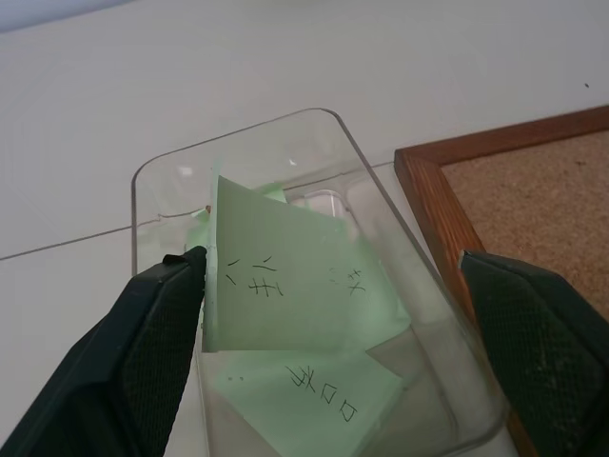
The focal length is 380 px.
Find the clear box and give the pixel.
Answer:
(247, 132)

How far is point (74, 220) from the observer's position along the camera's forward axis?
238mm

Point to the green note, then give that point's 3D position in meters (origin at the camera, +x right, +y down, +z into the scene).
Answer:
(284, 277), at (-0.006, 0.014, 0.116)

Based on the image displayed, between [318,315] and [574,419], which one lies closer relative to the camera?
[574,419]

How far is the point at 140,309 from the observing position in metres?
0.067

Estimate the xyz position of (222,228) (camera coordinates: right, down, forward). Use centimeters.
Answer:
(-2.2, -0.1, 9.8)

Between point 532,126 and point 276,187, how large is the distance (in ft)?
0.494

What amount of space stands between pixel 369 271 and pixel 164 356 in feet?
0.363

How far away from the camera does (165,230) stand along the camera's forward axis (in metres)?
0.223

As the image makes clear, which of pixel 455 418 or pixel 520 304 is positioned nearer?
pixel 520 304

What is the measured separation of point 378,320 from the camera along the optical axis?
0.156 metres

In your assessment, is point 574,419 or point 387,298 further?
point 387,298

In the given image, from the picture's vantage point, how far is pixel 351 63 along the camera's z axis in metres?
0.300

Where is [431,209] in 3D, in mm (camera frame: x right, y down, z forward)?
(62, -11, 183)

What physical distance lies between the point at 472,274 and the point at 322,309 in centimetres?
5.4

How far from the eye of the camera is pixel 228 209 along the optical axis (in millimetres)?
103

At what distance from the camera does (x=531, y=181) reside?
187 mm

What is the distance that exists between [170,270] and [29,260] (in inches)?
7.93

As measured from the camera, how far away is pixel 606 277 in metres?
0.150
